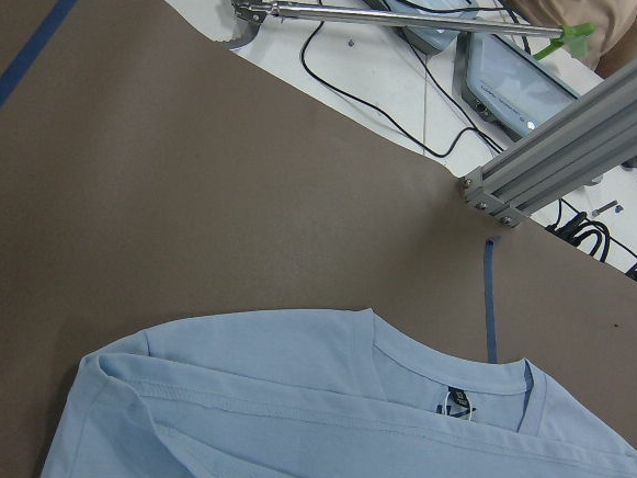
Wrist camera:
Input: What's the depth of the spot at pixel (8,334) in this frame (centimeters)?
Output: ~24.9 centimeters
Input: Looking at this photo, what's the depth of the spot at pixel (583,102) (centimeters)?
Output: ~40.2 centimeters
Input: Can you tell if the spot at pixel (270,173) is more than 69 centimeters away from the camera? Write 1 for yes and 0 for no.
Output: 0
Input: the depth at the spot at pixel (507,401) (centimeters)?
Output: ~40.8 centimeters
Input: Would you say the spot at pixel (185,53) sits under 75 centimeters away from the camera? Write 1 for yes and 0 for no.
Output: 1
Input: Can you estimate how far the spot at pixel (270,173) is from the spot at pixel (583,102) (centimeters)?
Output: ~25.1 centimeters
